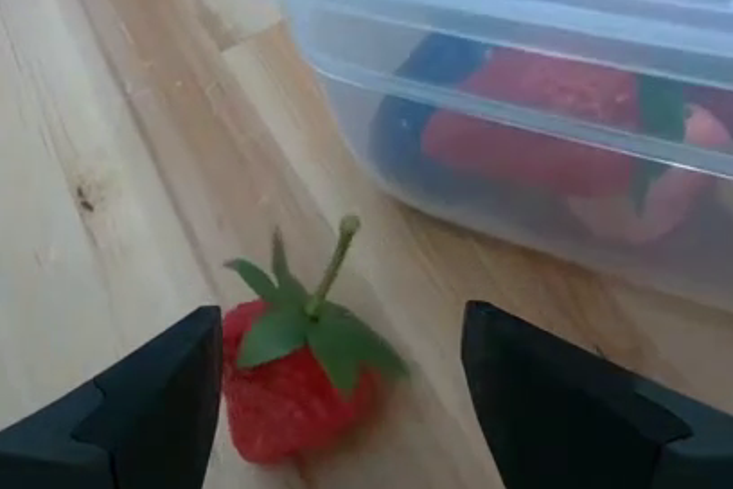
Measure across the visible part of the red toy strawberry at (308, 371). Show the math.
True span ~ 4.6 cm
Edge pixels: (273, 260), (331, 442)
Span in the image = sqrt((331 - 273)**2 + (442 - 260)**2) = 191 px
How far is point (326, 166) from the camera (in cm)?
15.8
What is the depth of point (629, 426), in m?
0.061
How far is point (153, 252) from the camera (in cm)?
15.8
